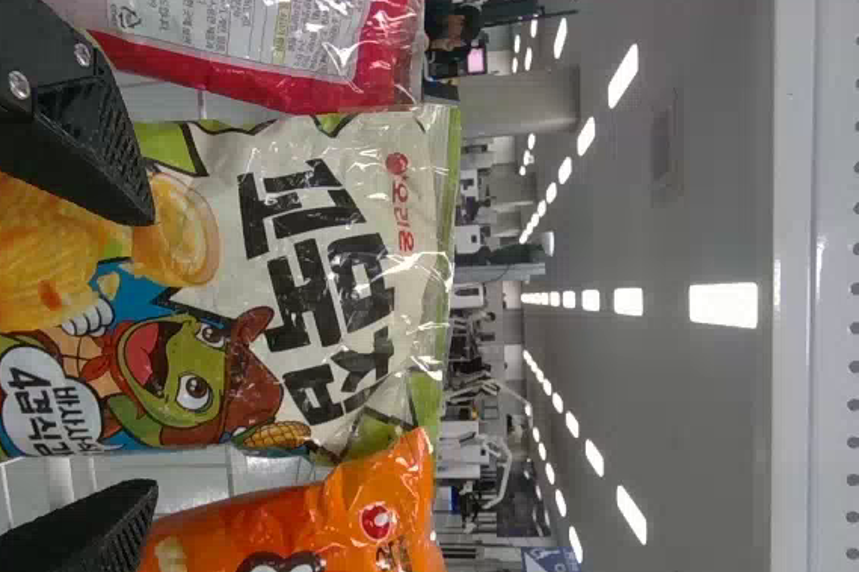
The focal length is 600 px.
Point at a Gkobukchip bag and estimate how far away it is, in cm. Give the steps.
Position in the image: (266, 319)
Endpoints: (171, 125), (185, 446)
Span in pixels = √((185 - 171)² + (446 - 125)²) = 321 px
Physical span ≈ 13.0 cm
Distance from the camera = focal length · physical span / span in pixels = 600 · 13.0 / 321 = 24.3 cm
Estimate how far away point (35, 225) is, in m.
0.215
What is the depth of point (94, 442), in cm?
23.3
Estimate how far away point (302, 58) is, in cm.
24.8
